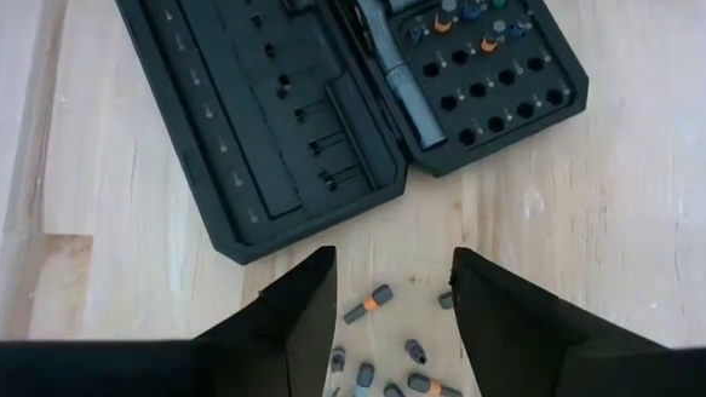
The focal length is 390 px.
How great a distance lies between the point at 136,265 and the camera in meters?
0.177

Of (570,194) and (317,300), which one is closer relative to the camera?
(317,300)

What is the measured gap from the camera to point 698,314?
17.9 cm

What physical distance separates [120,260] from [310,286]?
0.459 ft

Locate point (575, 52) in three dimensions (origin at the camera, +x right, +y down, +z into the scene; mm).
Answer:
(112, -74, 198)

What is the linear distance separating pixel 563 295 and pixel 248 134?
16.1 cm

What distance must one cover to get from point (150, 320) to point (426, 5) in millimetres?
191

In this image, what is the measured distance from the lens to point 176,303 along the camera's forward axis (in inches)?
6.88

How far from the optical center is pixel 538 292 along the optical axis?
78 millimetres

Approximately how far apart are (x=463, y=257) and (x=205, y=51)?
15.4 centimetres

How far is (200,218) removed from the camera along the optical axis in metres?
0.181

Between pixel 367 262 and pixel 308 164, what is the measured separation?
5.2 centimetres

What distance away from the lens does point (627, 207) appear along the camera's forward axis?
18.6cm

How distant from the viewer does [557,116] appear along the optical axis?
0.576ft

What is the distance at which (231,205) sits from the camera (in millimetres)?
169

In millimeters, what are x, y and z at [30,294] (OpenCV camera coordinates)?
(-147, 44, 174)

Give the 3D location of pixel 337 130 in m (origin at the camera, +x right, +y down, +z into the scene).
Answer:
(-0.007, -0.031, 0.179)

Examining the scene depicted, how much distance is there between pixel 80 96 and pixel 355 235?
0.151 meters

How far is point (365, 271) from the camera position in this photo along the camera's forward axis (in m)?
0.179
